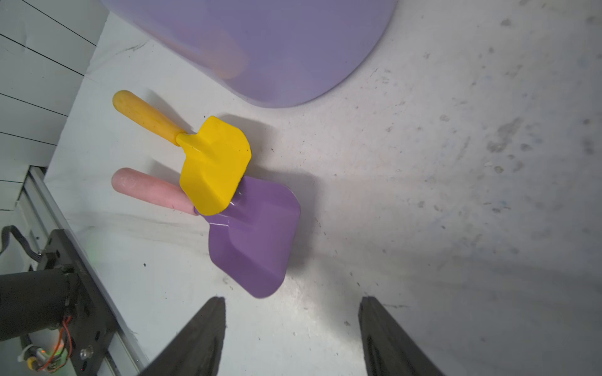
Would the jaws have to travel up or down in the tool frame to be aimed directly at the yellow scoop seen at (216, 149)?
up
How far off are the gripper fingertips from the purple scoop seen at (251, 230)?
roughly 3.1 inches
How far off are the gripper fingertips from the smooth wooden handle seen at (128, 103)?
roughly 10.1 inches
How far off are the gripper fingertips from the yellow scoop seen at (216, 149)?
roughly 5.8 inches
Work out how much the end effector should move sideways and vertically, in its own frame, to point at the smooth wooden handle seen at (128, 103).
7.0 inches to the left and 2.5 inches up
